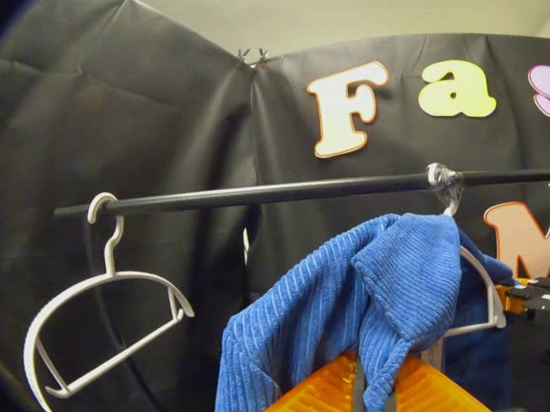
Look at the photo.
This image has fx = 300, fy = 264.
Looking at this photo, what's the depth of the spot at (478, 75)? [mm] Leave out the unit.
611
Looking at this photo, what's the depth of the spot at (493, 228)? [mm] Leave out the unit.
539
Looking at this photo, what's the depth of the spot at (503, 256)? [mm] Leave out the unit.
505
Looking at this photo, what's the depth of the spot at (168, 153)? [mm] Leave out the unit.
704
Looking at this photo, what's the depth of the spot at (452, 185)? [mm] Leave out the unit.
240
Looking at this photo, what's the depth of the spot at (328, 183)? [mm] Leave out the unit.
253
